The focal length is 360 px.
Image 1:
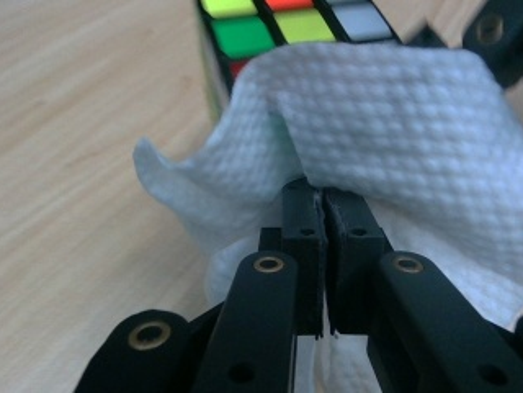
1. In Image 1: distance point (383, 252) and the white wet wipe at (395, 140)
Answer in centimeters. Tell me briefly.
Best guess: 2.4 cm.
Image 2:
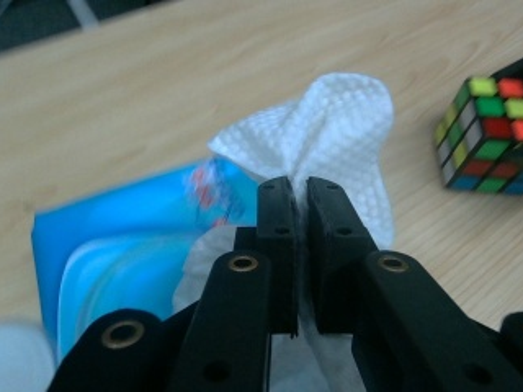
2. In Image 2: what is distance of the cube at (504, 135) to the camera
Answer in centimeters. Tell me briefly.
Depth: 21.0 cm.
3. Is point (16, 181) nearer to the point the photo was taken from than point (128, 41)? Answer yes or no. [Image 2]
yes
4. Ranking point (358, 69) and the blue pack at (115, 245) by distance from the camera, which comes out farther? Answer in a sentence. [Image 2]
It would be point (358, 69).
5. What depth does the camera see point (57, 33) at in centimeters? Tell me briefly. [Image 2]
Depth: 138.1 cm.
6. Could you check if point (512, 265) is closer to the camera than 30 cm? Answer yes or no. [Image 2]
yes
